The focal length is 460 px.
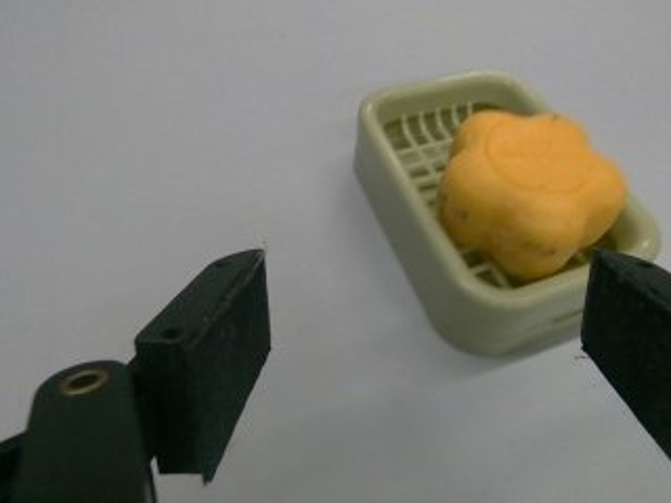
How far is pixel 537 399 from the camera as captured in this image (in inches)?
5.95

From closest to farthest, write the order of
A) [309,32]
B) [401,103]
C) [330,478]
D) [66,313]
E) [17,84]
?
[330,478], [66,313], [401,103], [17,84], [309,32]

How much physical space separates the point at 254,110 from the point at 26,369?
15.7 centimetres

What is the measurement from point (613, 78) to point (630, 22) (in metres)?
0.083

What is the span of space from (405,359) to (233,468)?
66 mm

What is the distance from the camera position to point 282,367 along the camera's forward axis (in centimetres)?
16.2

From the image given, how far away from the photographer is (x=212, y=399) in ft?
0.244

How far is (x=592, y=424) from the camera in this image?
5.71 inches

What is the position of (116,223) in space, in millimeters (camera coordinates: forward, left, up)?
(204, 93, 12)

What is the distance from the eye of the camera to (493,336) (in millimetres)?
151

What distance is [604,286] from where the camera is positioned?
0.279 ft

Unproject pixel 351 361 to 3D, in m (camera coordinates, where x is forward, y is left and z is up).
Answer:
(0.162, -0.006, -0.039)

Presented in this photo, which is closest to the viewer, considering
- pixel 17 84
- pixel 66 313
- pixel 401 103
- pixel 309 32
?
pixel 66 313

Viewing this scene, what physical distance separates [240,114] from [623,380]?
220 mm

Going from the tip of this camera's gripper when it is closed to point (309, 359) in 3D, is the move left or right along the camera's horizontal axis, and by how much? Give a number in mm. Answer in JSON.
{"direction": "left", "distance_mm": 29}

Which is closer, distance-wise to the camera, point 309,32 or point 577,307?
point 577,307

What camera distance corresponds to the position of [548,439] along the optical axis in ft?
0.470

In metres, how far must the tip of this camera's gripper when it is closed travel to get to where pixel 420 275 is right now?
0.058

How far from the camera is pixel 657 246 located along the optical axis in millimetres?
150

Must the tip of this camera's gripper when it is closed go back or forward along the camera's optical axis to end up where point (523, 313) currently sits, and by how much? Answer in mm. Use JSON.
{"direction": "forward", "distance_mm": 30}

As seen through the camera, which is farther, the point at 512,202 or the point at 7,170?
the point at 7,170

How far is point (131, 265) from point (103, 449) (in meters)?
0.147

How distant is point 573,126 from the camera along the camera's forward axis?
6.31 inches

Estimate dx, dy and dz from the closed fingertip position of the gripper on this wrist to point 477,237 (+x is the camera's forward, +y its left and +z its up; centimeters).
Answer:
(4.5, -3.0, 1.2)

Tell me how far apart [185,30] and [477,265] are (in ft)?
0.814

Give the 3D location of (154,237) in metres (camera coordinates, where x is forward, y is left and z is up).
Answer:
(0.198, 0.075, 0.006)

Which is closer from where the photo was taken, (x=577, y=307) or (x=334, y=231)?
(x=577, y=307)
